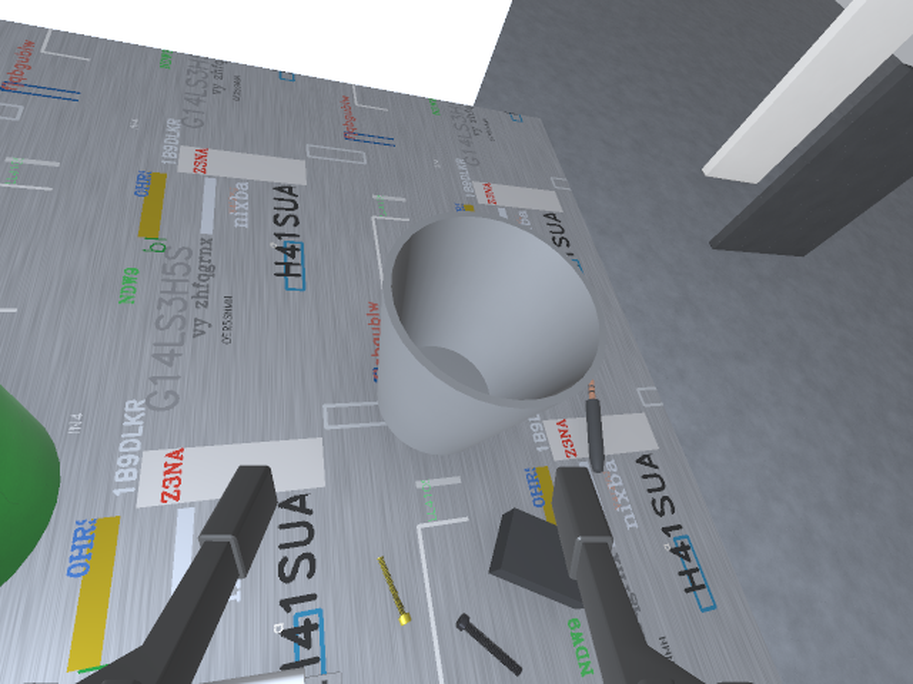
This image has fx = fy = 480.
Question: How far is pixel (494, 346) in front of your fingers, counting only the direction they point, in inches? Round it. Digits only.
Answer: 4

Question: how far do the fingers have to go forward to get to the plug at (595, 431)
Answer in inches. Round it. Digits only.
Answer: 4

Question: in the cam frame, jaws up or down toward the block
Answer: down

